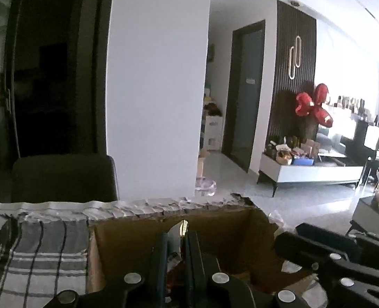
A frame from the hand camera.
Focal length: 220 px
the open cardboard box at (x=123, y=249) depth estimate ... 24.5 cm
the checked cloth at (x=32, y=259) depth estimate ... 29.7 cm
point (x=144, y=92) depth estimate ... 120.5 cm
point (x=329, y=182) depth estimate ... 243.9 cm
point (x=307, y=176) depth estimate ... 224.6 cm
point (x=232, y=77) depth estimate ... 325.6 cm
